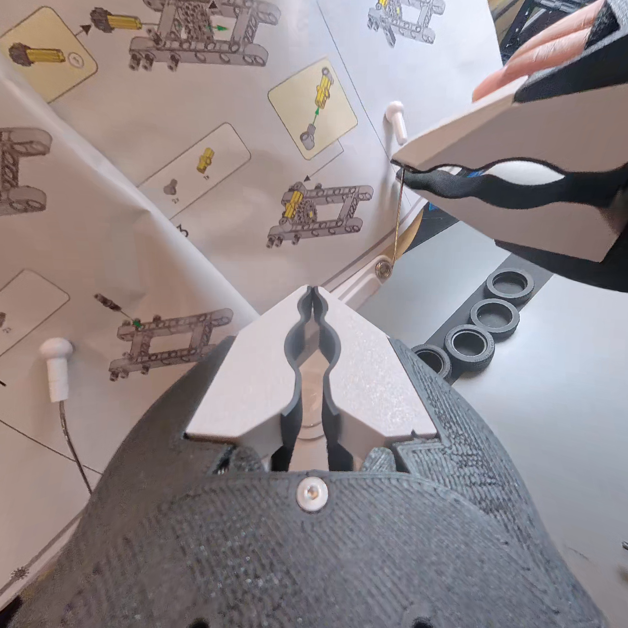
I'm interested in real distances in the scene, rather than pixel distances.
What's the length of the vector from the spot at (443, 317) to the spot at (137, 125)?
0.305 m

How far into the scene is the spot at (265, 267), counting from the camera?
0.131 m

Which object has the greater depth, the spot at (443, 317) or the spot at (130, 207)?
The spot at (443, 317)

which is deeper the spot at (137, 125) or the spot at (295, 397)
The spot at (137, 125)

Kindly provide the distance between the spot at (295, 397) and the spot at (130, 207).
0.094 m

